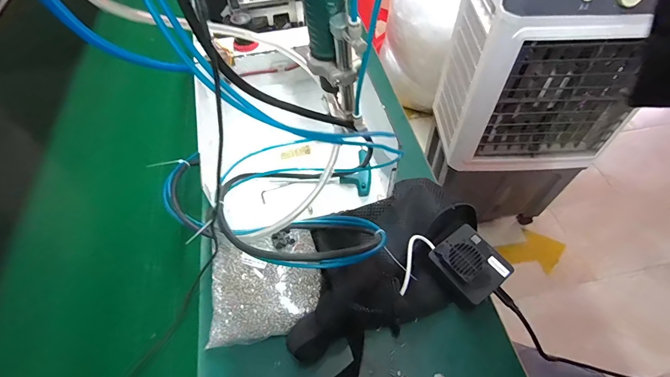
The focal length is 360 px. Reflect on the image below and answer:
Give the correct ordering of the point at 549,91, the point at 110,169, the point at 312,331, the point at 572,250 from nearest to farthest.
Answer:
the point at 312,331 → the point at 549,91 → the point at 110,169 → the point at 572,250

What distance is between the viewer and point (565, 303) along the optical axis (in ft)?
3.409

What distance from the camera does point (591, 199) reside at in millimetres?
1302

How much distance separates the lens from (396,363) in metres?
0.388

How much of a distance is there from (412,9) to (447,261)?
3.496 feet

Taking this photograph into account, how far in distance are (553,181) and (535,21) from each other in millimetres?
556

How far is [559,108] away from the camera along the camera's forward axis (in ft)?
2.709

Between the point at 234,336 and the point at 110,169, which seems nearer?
the point at 234,336

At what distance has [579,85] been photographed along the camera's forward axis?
2.505 ft

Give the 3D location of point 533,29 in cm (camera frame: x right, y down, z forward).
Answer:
(36.8, -29.4, 65.9)

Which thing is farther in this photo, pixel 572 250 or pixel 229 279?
pixel 572 250

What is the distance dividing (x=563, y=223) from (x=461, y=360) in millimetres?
1093

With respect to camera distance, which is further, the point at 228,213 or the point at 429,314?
the point at 228,213

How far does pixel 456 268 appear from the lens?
40.1cm

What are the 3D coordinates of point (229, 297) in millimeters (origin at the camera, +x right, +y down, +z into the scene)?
(-114, 118, 385)

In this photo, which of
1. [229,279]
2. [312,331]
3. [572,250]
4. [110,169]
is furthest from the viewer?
[572,250]

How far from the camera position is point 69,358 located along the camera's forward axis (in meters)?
0.664

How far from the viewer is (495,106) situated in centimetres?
83.8

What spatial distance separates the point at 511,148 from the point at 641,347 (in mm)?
640

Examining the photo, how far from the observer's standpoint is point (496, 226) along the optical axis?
1.246 metres

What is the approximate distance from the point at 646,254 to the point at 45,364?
1616mm

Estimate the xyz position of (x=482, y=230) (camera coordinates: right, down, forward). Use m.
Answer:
(0.514, 0.147, 1.236)

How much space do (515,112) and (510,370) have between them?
649mm
